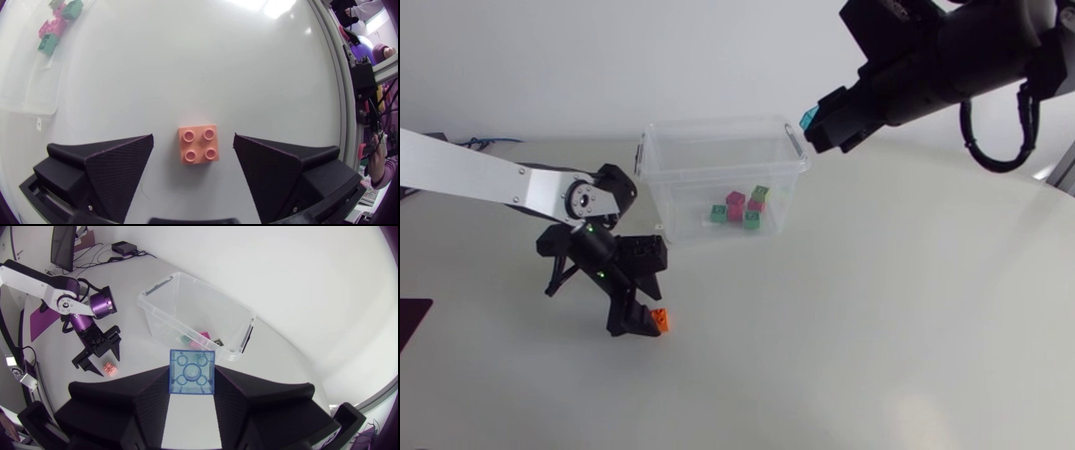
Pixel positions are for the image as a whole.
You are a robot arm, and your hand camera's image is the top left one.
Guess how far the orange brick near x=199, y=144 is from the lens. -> It's roughly 10.8 cm from the lens.
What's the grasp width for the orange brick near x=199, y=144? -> About 3.1 cm, judging by the image.
